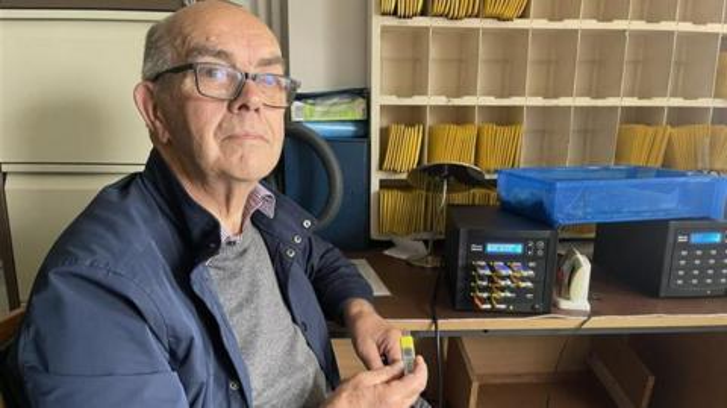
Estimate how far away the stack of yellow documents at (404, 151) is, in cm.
166.2
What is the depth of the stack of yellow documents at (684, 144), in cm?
171.9
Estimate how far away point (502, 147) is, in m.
1.691
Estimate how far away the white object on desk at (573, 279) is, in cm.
127.3
